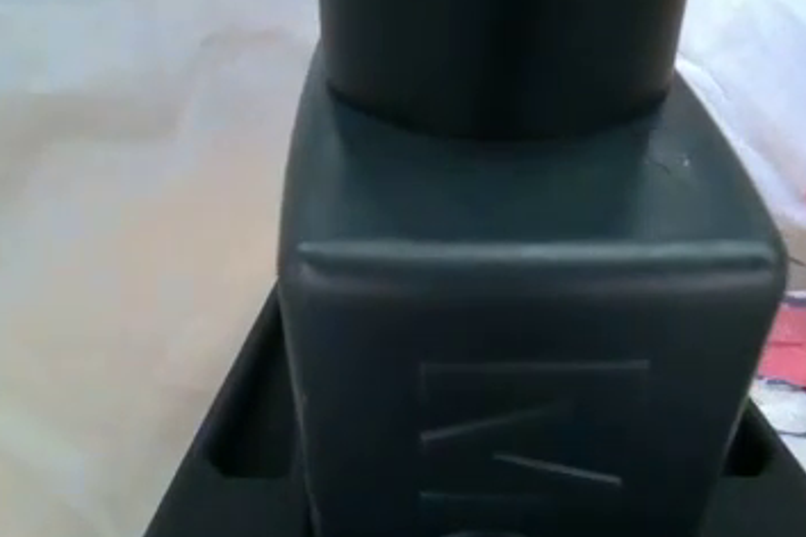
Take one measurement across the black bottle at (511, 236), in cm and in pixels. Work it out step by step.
Physical span ≈ 3.6 cm
Edge pixels: (283, 236), (777, 236)
Span in pixels = 777 - 283 = 494 px
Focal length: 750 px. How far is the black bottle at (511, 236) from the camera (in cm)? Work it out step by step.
Distance = focal length * physical span / span in pixels = 750 * 3.6 / 494 = 5.5 cm
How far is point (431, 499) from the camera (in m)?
0.065
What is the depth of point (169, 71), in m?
0.132
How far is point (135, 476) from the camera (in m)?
0.147
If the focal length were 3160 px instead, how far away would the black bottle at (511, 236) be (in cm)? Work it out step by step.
Distance = focal length * physical span / span in pixels = 3160 * 3.6 / 494 = 23.0 cm
